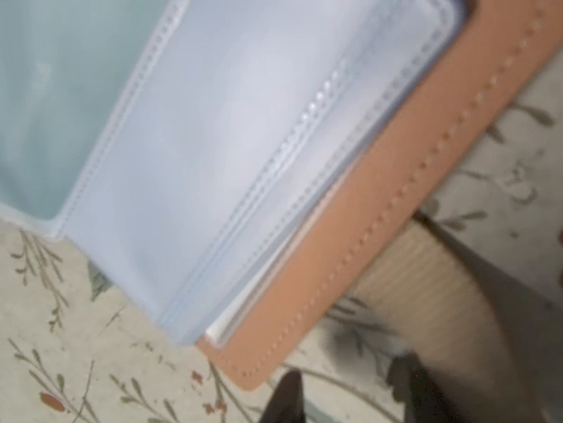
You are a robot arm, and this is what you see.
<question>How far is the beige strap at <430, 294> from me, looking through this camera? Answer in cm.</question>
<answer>8.2 cm</answer>
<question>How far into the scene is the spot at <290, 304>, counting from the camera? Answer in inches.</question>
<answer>3.7 in</answer>
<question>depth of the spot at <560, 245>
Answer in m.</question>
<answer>0.069 m</answer>
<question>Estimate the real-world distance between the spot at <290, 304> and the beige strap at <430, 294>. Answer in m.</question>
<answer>0.027 m</answer>
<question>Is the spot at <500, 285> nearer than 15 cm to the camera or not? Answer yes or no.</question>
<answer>Yes</answer>
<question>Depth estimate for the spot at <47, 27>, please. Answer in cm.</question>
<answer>7.8 cm</answer>
